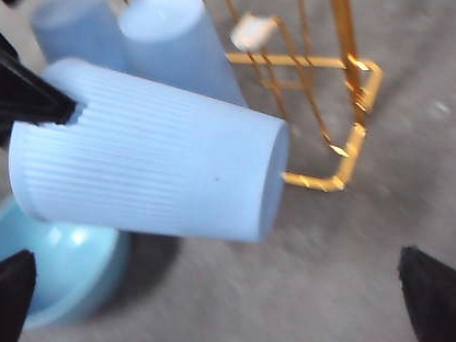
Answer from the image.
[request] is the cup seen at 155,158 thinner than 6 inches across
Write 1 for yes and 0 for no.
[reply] 1
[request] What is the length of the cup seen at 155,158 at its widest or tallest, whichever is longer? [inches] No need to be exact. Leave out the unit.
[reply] 5
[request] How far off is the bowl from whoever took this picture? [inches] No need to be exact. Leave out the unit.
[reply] 15
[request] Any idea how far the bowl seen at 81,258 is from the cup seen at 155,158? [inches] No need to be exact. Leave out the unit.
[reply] 8
